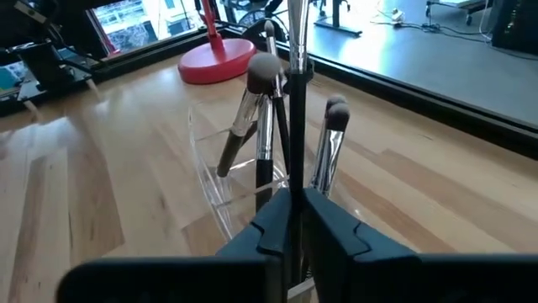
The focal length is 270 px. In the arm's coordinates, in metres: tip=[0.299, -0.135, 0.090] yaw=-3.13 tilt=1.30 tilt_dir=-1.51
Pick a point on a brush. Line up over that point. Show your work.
Brush: at (295, 93)
Spot straight below the gripper: (300, 197)
Gap right in the image ≈ 0.005 m
Gap up in the image ≈ 0.010 m
Image right, in the arm's axes = (cos(yaw), sin(yaw)) = (cos(-3.13), sin(-3.13)) = (-1.000, -0.012)
Image up, in the arm's axes = (-sin(yaw), cos(yaw)) = (0.012, -1.000)
Move = gap right × image right + gap up × image up = 0.005 × (-1.000, -0.012) + 0.010 × (0.012, -1.000) = (-0.005, -0.010) m
Goal = tip + move = (0.299, -0.135) + (-0.005, -0.010) = (0.294, -0.145) m
Length of the move = √((-0.005)² + (-0.010)²) = 0.011 m
Lined up to begin with (within 0.02 m)? 0.011 < 0.02, so yes
